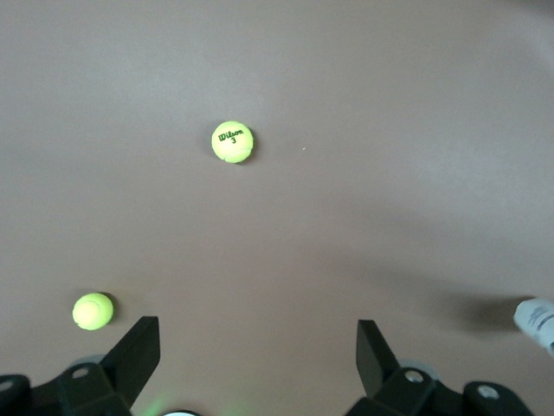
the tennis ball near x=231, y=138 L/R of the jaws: left
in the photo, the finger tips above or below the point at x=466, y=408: above
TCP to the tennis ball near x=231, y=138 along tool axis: 39 centimeters
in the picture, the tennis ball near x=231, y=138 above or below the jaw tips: above
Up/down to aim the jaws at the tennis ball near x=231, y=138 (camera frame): up
